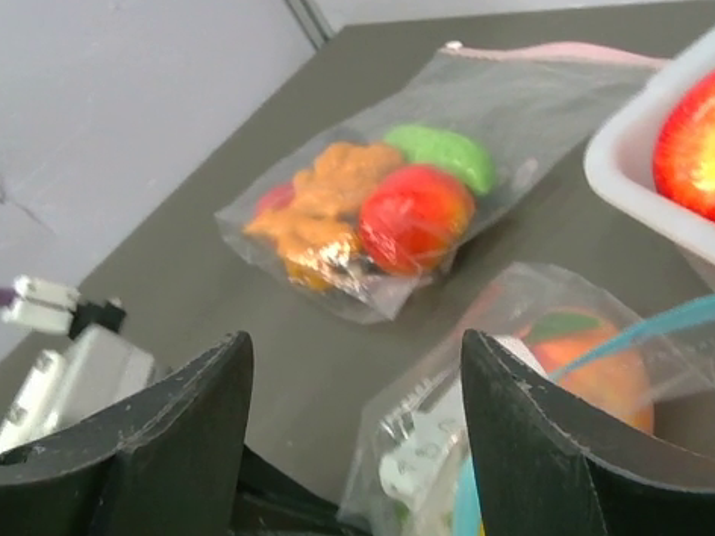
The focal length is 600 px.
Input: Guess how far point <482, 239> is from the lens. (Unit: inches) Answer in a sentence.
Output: The depth of point <482, 239> is 16.7 in.
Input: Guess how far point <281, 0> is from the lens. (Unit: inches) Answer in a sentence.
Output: The depth of point <281, 0> is 33.2 in.
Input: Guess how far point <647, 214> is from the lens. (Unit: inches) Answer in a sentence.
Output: The depth of point <647, 214> is 9.1 in.
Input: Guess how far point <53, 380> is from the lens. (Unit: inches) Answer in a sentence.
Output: The depth of point <53, 380> is 7.2 in.
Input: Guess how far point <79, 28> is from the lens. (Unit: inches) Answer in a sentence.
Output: The depth of point <79, 28> is 27.9 in.
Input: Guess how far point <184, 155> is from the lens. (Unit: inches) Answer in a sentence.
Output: The depth of point <184, 155> is 32.4 in.
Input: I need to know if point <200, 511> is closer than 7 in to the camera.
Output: Yes.
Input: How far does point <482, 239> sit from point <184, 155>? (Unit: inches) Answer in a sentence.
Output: Point <184, 155> and point <482, 239> sit about 21.1 in from each other.
